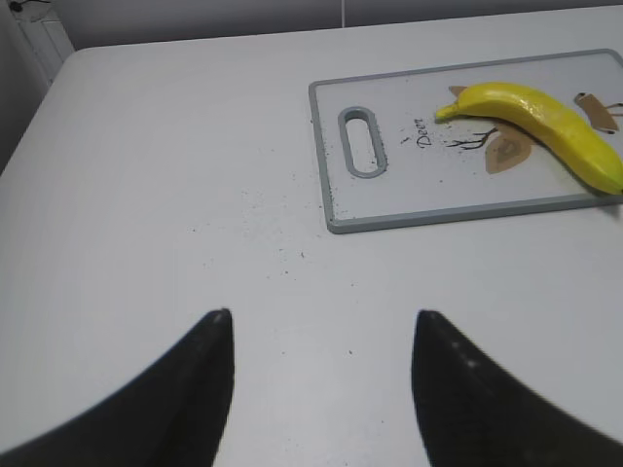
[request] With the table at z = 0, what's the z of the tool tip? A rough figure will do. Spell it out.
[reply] Twenty-two centimetres.
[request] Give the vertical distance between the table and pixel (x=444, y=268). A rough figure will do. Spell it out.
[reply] Zero centimetres.
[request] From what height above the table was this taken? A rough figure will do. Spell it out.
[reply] Thirty-three centimetres.
